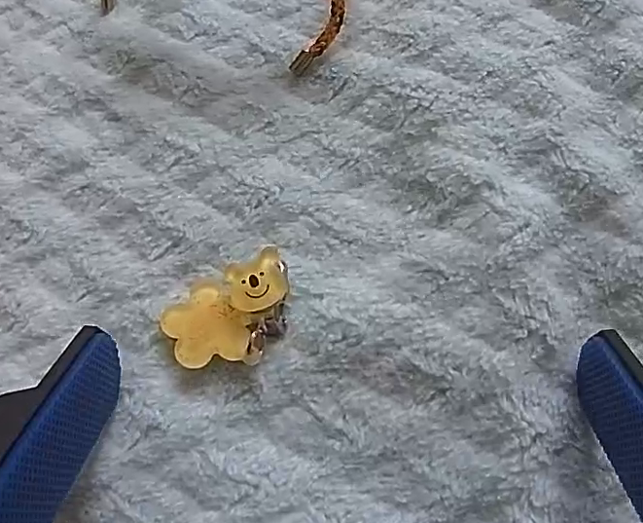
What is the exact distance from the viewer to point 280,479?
0.110m

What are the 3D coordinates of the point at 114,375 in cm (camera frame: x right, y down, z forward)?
(-4.2, 2.4, 11.6)

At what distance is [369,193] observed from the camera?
5.15 inches

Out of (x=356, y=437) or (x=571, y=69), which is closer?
(x=356, y=437)

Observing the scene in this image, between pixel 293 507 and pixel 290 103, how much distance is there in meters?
0.092

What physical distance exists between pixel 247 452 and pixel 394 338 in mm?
37

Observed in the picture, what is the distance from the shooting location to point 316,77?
0.143 m

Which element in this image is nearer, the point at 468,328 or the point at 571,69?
the point at 468,328

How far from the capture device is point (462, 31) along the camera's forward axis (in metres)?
0.144

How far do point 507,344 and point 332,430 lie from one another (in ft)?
0.126

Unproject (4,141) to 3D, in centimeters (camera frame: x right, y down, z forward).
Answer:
(-8.6, -2.9, 14.3)

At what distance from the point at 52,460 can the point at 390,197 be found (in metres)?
0.087

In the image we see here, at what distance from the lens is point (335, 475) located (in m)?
0.109

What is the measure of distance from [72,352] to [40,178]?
0.179 ft

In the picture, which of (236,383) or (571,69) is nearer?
(236,383)

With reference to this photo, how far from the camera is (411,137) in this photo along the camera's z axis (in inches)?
5.30

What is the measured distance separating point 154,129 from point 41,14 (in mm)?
66

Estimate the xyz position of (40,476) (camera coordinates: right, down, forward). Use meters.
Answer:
(-0.045, 0.036, 0.085)

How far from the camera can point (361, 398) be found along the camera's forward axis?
4.51 inches

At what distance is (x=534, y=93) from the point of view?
135 millimetres

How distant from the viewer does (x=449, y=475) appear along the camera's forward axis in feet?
0.353
